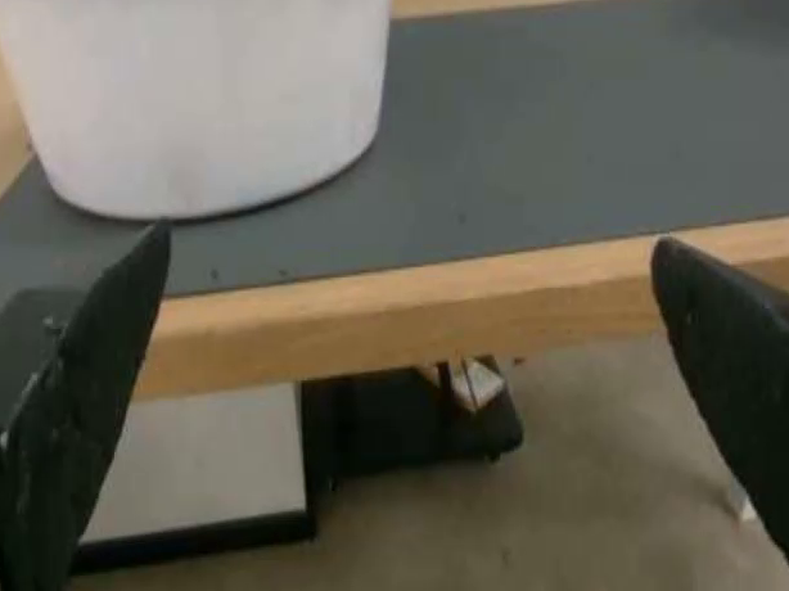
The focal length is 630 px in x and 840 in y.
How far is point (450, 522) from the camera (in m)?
1.21
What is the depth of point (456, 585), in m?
1.11
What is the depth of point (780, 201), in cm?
27.5
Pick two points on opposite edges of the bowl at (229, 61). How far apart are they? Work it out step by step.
Actual size ≈ 17.9 cm
Edges: (12, 83), (387, 46)
Size in the image = √((387 − 12)² + (83 − 46)²) = 377 px
